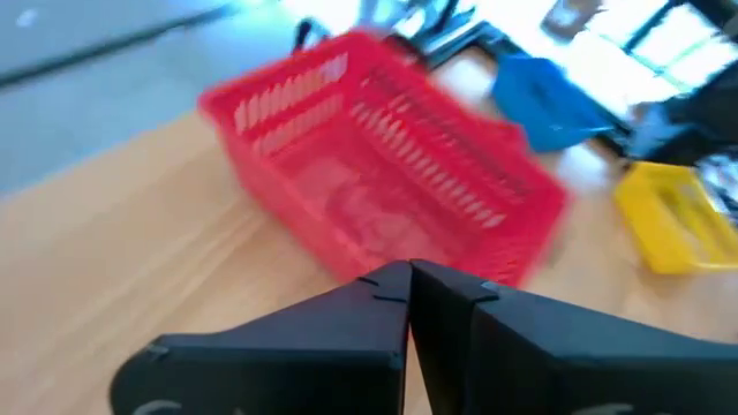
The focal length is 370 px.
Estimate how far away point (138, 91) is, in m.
1.394
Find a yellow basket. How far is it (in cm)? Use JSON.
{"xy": [660, 203], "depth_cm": 48.3}
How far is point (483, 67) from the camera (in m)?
0.632
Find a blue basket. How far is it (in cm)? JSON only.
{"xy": [551, 130], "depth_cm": 50.3}
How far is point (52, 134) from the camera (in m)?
1.199
